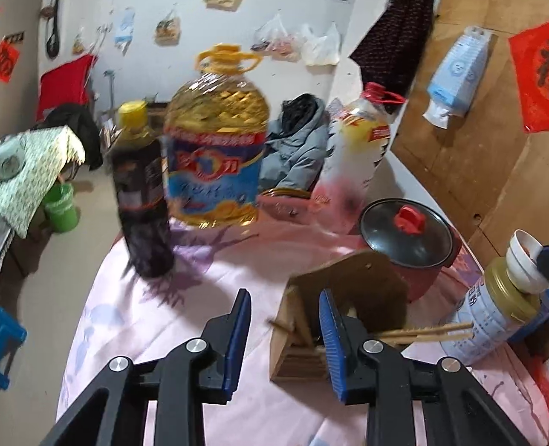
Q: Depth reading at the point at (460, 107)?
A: ~0.636 metres
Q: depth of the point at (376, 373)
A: ~0.064 metres
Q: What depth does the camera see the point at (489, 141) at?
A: ~0.561 metres
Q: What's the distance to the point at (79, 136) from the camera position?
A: ~1.577 metres
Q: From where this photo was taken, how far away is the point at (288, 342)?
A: ~0.224 metres
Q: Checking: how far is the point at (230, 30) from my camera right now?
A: ~1.742 metres
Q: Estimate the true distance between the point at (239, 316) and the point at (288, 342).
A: ~0.147 metres
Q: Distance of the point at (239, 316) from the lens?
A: ~0.099 metres
